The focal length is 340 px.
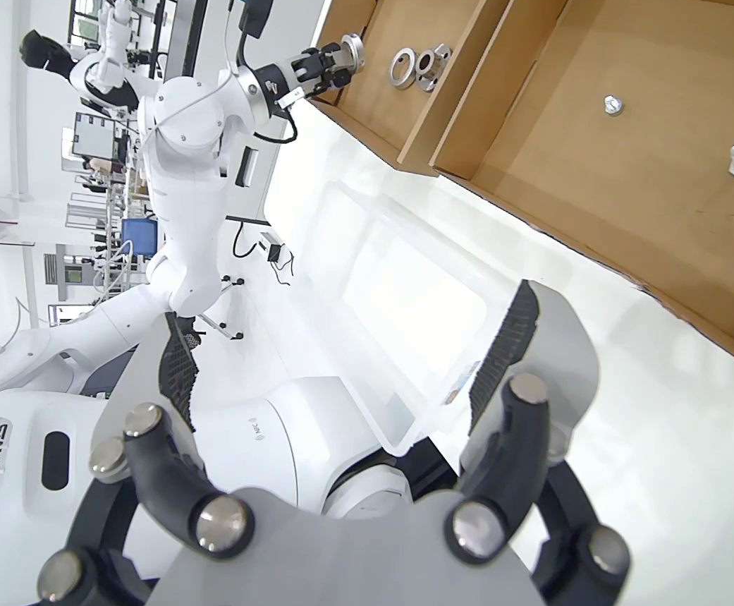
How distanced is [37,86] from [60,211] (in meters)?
1.804

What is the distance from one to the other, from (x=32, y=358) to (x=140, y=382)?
0.512m

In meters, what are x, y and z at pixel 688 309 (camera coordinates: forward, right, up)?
(0.244, 0.236, -0.005)

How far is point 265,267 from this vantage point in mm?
2760

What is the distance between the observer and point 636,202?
271mm

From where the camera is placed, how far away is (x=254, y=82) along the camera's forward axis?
15.83 inches

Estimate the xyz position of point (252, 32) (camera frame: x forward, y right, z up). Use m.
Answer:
(0.430, -0.157, 0.364)

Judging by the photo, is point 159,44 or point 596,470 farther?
point 159,44

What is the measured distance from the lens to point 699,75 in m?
0.234

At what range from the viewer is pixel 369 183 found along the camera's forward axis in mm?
529

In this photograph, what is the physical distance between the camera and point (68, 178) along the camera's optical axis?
4.763 m

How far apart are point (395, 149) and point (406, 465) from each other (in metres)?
0.534

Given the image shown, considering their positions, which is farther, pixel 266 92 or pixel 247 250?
pixel 247 250

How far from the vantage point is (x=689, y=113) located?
0.241m

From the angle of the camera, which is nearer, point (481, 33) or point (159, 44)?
point (481, 33)

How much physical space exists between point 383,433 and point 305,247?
28.2 cm

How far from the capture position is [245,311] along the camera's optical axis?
10.325 ft

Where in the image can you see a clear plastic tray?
(412, 267)
